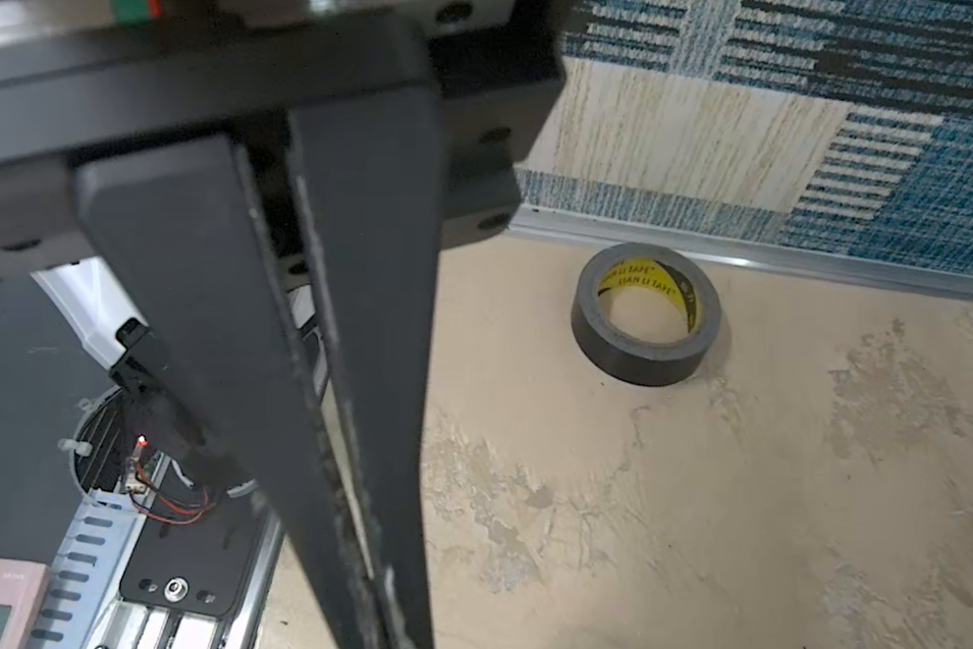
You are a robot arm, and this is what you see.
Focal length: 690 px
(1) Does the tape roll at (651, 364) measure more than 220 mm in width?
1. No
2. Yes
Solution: 1. No
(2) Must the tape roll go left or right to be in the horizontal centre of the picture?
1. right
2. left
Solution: 2. left
